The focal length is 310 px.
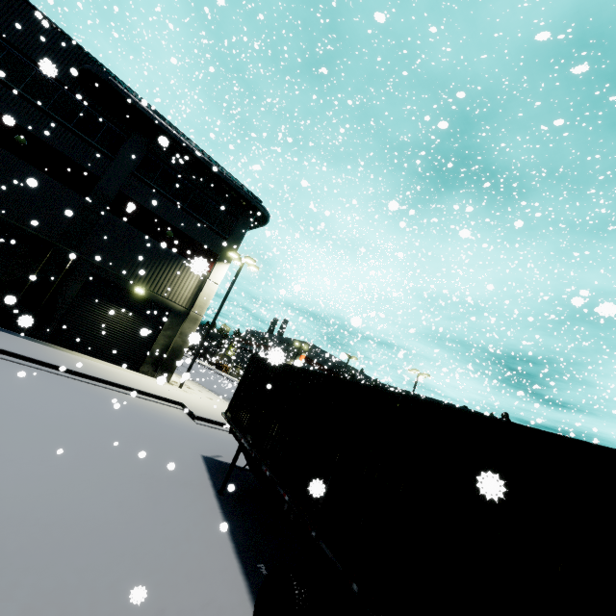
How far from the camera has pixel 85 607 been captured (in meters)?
3.48

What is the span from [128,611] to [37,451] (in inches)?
168

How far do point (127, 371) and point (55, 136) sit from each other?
43.5ft

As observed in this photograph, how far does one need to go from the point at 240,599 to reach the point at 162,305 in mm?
18270

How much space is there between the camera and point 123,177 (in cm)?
1820

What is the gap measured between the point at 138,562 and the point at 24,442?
4.01 meters

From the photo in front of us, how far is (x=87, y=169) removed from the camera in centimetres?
1727

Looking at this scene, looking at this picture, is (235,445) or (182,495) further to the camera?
(235,445)

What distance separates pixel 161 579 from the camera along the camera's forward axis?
4.33 meters

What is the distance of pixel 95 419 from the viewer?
933 centimetres

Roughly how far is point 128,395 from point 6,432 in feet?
25.5

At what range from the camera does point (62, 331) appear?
17219 millimetres

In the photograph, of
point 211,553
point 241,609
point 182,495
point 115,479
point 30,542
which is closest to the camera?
point 30,542

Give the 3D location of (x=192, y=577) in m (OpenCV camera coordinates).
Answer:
(-1.72, 4.04, 4.61)

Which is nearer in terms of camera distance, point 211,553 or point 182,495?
point 211,553

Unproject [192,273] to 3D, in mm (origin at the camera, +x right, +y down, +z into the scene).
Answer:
(-7990, -2354, 21219)

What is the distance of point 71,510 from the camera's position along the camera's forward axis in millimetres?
4949

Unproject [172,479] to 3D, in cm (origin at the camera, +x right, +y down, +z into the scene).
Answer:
(-330, 419, 752)

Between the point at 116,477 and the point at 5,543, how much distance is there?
275 centimetres

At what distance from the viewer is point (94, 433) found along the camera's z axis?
8258mm

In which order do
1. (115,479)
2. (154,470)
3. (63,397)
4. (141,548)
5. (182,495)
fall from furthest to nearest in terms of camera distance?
(63,397) → (154,470) → (182,495) → (115,479) → (141,548)

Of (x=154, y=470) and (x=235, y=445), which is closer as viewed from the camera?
(x=154, y=470)

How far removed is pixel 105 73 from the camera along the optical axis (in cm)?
1653
